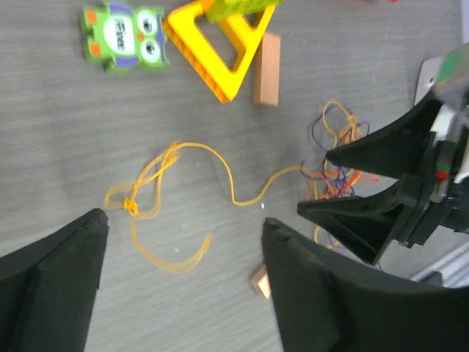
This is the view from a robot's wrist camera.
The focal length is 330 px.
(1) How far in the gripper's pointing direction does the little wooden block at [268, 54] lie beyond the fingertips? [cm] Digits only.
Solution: 24.4
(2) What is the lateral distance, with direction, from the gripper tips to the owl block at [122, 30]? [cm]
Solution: left by 5.1
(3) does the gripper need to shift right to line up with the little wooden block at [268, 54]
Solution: Yes.
